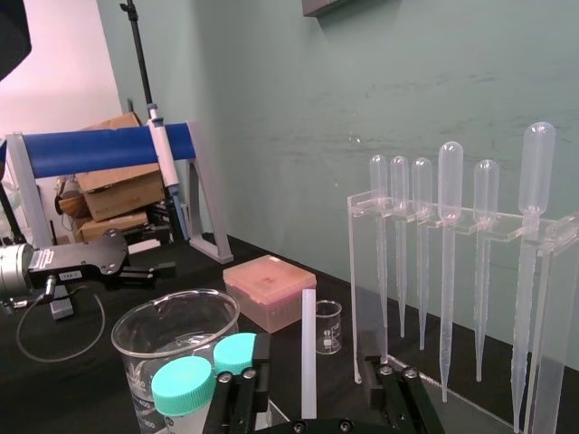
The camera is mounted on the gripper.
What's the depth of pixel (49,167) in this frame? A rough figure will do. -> 55 centimetres
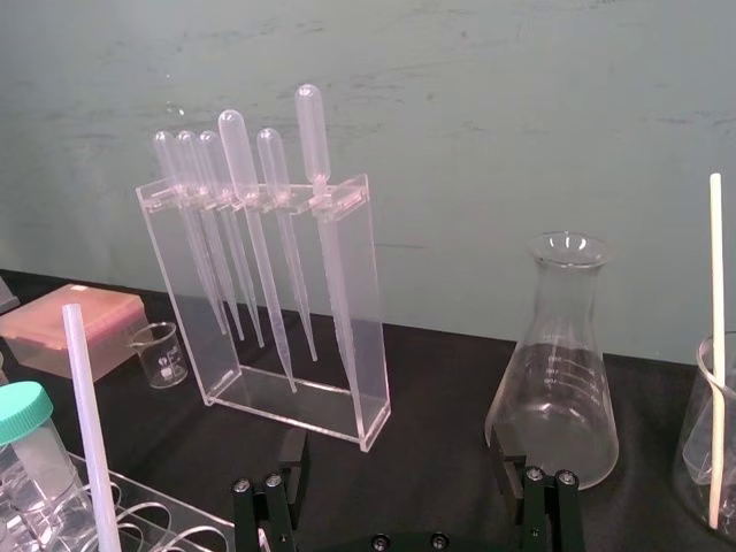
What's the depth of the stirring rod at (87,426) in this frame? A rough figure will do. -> 18 centimetres
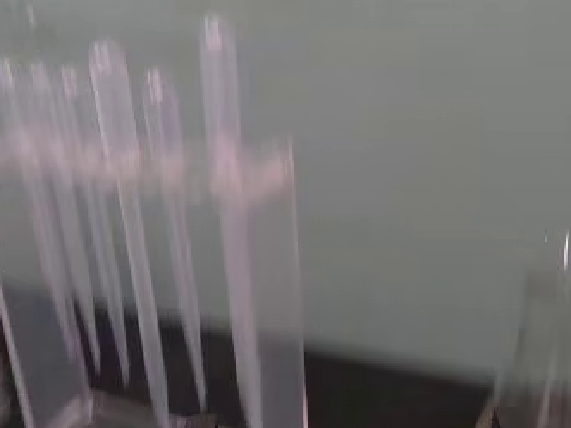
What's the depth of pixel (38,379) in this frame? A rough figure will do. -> 38 centimetres
